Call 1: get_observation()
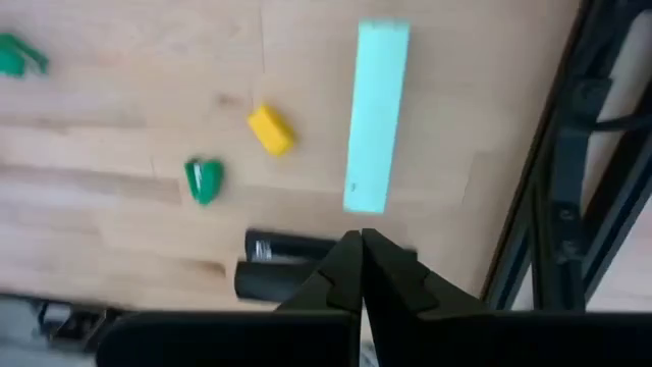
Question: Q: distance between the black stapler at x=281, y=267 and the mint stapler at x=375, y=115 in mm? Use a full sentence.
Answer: The black stapler at x=281, y=267 and the mint stapler at x=375, y=115 are 150 millimetres apart.

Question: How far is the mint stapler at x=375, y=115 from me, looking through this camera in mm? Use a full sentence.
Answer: The mint stapler at x=375, y=115 is at a depth of 195 millimetres.

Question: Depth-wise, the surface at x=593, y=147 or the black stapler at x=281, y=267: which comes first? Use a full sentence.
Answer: In this photo, of the surface at x=593, y=147 and the black stapler at x=281, y=267, the one closer to the camera is the surface at x=593, y=147.

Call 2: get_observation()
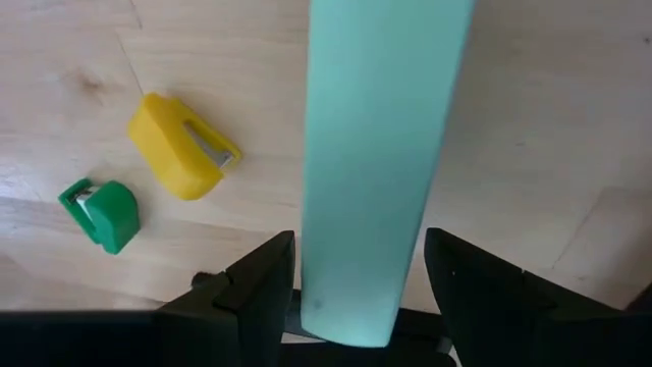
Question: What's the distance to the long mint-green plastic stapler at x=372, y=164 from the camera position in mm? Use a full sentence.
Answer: Along the camera's viewing axis, the long mint-green plastic stapler at x=372, y=164 is 67 millimetres out.

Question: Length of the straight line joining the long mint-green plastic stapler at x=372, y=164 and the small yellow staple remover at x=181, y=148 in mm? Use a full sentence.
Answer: From the long mint-green plastic stapler at x=372, y=164 to the small yellow staple remover at x=181, y=148 it is 78 millimetres.

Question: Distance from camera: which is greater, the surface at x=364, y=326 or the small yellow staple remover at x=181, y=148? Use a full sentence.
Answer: Given the surface at x=364, y=326 and the small yellow staple remover at x=181, y=148, the farther one from the lens is the small yellow staple remover at x=181, y=148.

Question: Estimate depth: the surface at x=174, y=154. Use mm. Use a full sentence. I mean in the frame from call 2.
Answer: Seen from the camera, the surface at x=174, y=154 lies at a depth of 116 millimetres.

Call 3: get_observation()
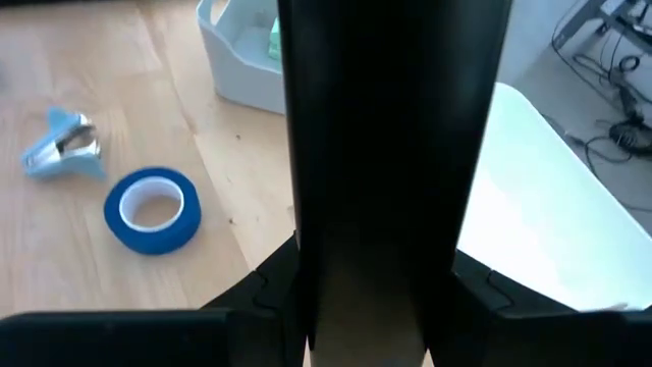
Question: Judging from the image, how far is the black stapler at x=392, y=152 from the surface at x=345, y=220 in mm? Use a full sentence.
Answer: The estimated distance from the surface at x=345, y=220 to the black stapler at x=392, y=152 is 16 millimetres.

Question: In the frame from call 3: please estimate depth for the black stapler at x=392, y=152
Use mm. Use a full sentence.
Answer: Along the camera's viewing axis, the black stapler at x=392, y=152 is 56 millimetres out.

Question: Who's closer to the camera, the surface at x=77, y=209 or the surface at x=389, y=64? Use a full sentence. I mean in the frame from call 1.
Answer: The nearer to the camera, of the surface at x=77, y=209 and the surface at x=389, y=64, is the surface at x=389, y=64.

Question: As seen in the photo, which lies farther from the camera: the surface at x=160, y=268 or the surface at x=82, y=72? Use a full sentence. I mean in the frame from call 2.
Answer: Of the surface at x=160, y=268 and the surface at x=82, y=72, the one with the larger depth is the surface at x=160, y=268.

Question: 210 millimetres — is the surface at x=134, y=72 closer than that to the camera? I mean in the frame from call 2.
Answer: Yes.

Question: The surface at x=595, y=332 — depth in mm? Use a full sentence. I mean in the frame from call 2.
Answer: The z-distance from the camera to the surface at x=595, y=332 is 46 millimetres.

